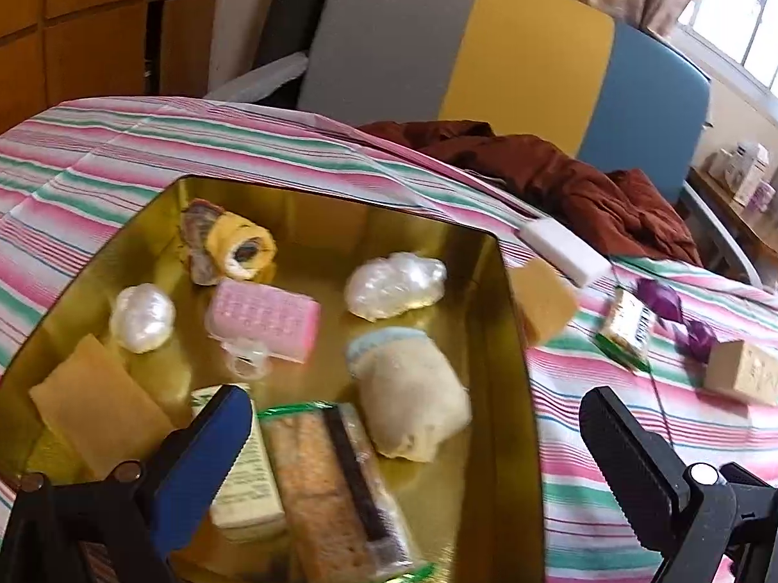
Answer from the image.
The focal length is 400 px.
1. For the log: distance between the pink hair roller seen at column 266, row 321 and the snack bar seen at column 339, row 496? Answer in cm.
11.2 centimetres.
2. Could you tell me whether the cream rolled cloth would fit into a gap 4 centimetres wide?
No.
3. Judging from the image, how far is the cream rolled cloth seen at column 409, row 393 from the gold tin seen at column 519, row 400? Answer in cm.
6.1 centimetres.
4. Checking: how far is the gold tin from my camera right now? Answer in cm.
20.4 centimetres.
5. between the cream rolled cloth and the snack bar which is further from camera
The cream rolled cloth.
